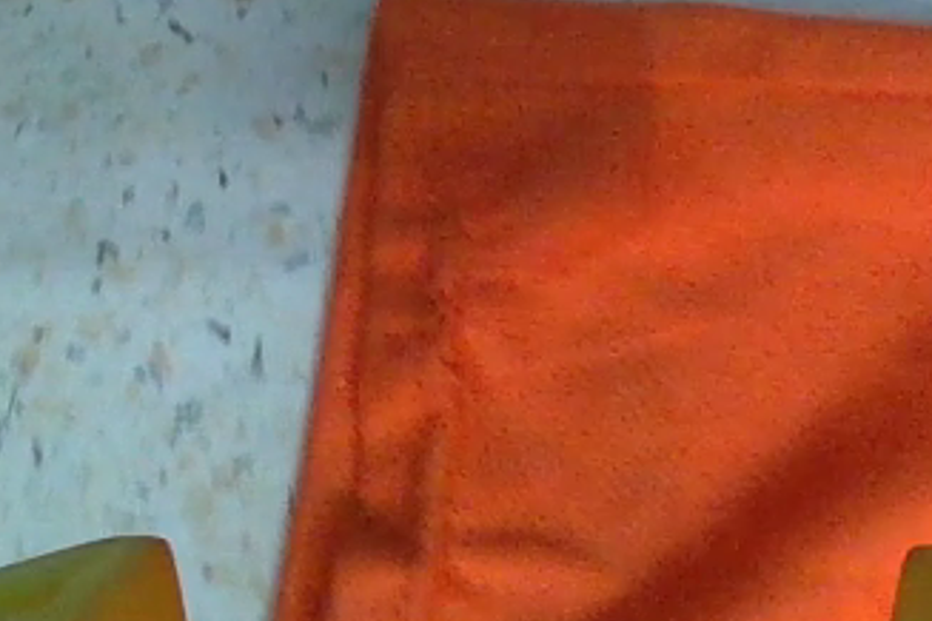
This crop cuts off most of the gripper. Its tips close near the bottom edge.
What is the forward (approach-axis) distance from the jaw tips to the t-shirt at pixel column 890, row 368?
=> Roughly 0.058 m ahead of the tips.
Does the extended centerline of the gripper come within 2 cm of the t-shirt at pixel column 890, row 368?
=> No
